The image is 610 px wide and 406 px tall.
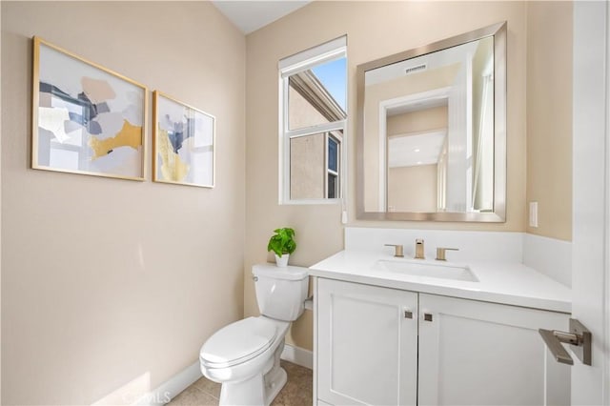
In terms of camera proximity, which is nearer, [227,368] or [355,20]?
[227,368]

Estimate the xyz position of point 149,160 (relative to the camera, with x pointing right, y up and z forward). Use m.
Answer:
(-0.90, 0.25, 1.36)

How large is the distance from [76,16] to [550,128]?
7.02ft

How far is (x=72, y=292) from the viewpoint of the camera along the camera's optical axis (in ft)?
3.51

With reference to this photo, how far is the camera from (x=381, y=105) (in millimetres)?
1541

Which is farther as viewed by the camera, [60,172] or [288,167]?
[288,167]

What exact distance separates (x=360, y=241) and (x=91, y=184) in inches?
59.1

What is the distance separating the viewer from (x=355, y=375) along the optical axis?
1.03 metres

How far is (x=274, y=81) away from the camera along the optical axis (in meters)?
1.95

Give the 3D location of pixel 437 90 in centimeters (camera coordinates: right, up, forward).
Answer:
(78, 67, 138)

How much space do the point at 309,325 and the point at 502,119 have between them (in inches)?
69.6

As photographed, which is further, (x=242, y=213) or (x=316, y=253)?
(x=242, y=213)

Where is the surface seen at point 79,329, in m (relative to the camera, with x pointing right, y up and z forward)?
(-1.04, -0.58, 1.08)

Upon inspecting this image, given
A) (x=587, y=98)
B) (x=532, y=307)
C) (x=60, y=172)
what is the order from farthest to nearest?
(x=60, y=172) → (x=532, y=307) → (x=587, y=98)

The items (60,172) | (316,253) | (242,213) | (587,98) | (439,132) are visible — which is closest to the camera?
(587,98)

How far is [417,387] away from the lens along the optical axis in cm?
90

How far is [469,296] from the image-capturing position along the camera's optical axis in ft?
2.69

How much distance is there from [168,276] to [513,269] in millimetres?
1869

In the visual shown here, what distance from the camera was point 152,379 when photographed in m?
1.37

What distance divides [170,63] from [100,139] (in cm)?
68

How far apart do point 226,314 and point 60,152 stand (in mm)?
1456

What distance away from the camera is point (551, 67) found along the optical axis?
0.97 meters

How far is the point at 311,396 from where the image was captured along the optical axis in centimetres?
148
